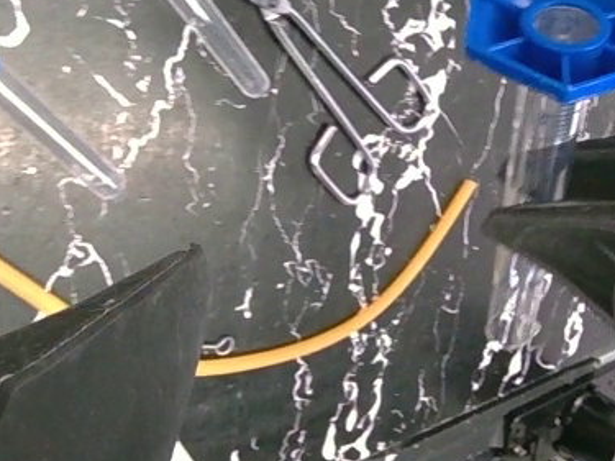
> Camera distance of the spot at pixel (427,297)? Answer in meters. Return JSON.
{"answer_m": 0.444}
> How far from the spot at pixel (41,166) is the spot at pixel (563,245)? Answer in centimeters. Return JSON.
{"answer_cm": 19.1}
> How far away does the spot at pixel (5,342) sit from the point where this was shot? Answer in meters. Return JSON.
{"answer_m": 0.101}
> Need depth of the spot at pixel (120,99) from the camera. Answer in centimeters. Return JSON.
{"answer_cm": 28.6}
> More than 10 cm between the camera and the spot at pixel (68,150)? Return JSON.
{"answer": true}
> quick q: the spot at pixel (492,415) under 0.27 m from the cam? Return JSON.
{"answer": false}
